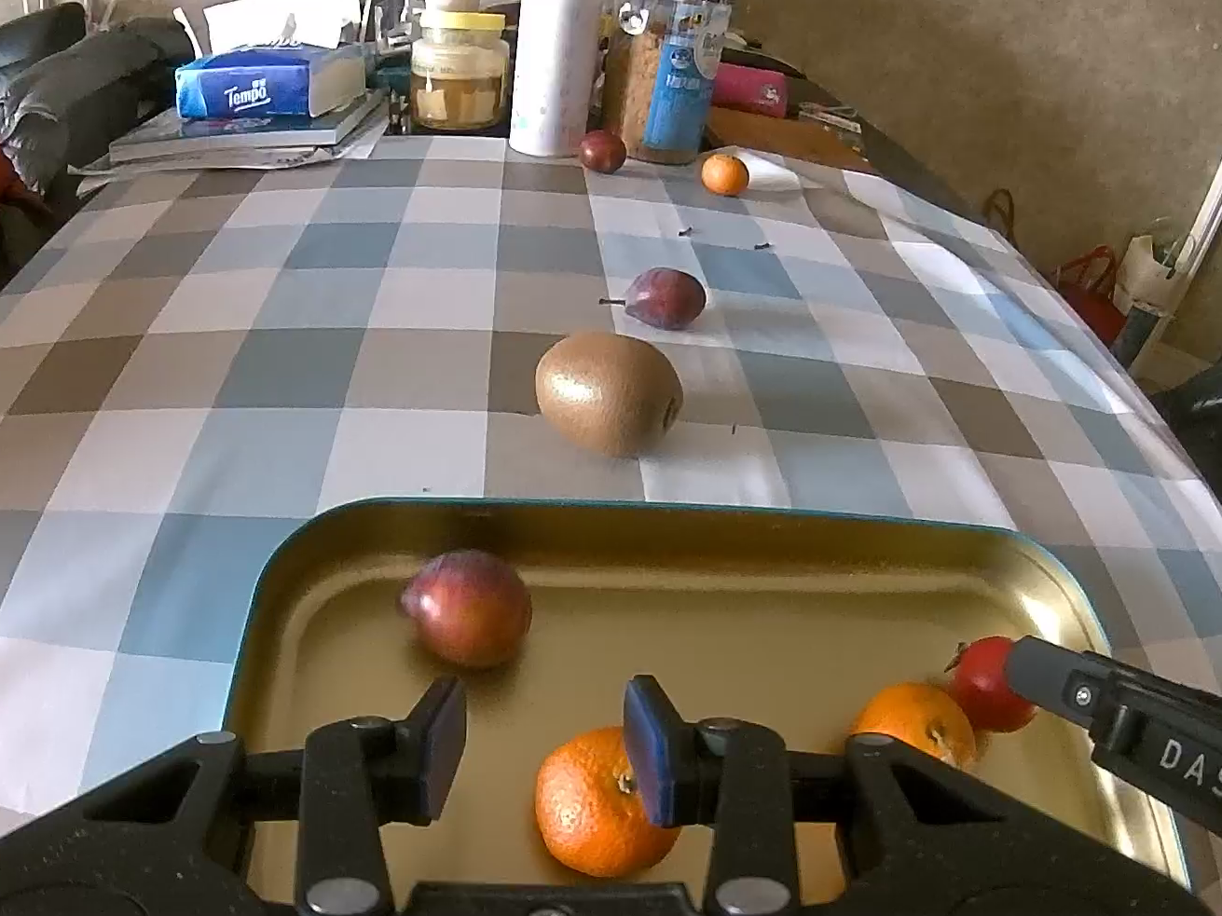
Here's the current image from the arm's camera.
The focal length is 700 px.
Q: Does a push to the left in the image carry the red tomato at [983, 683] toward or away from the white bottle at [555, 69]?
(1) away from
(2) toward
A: (2) toward
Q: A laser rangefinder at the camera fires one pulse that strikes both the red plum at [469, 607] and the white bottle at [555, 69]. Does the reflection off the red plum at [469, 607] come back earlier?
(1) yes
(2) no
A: (1) yes
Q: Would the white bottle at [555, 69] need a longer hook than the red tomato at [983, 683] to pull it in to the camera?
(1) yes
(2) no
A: (1) yes
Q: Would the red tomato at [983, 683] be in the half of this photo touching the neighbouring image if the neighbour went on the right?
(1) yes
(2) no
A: (1) yes
